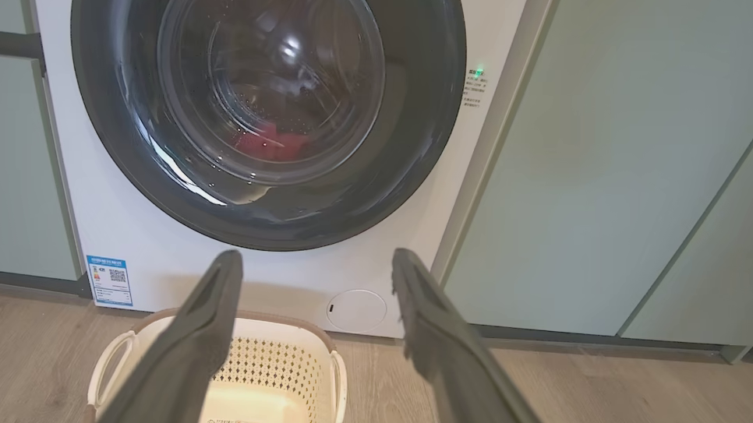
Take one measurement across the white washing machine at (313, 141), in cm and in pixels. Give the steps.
Real size: about 60.3 cm
Edge pixels: (58, 141), (475, 141)
Apparent size = 475 - 58 = 417 px
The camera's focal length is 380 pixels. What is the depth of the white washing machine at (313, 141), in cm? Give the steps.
Depth = focal length * real size / apparent size = 380 * 60.3 / 417 = 54.9 cm
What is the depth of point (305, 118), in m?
0.55
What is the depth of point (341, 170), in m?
0.55
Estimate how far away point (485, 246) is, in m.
0.65
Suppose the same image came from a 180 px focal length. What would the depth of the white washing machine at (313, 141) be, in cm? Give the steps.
Depth = focal length * real size / apparent size = 180 * 60.3 / 417 = 26.0 cm
